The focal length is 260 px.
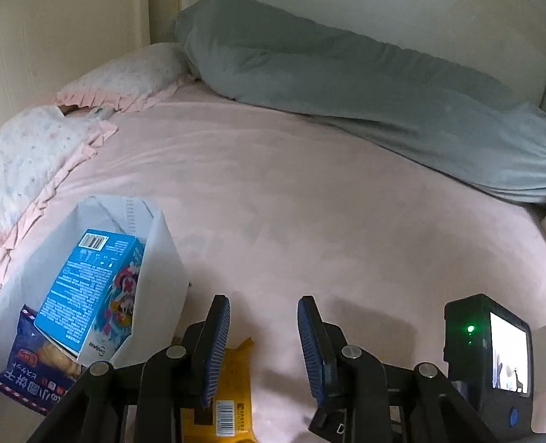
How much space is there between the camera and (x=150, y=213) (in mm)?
196

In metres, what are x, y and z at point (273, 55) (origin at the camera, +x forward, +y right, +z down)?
(0.542, 0.005, -0.411)

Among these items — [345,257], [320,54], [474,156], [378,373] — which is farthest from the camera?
[320,54]

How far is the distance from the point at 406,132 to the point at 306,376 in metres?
0.486

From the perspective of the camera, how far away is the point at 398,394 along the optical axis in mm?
60

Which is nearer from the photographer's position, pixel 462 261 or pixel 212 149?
pixel 462 261

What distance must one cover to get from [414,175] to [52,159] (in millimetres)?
703

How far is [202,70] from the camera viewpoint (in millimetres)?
640

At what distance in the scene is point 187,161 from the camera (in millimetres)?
411

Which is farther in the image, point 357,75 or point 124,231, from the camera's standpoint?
point 357,75

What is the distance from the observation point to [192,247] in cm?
29.0

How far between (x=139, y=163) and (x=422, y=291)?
0.479m

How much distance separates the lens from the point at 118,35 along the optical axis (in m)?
0.740

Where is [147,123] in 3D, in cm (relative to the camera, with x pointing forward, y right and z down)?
(52.4, -28.9, -23.4)

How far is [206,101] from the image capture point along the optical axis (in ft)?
2.046

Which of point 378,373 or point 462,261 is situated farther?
point 462,261

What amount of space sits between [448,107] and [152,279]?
59.6cm

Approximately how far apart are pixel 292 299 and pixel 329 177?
22.6 cm

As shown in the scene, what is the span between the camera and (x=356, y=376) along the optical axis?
6.3 cm

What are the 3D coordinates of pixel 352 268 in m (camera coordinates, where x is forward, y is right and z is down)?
(0.287, 0.093, 0.054)

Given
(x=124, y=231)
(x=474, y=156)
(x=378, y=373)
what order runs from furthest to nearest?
(x=474, y=156) → (x=124, y=231) → (x=378, y=373)

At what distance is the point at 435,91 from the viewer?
426mm

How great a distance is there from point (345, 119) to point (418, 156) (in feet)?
0.589
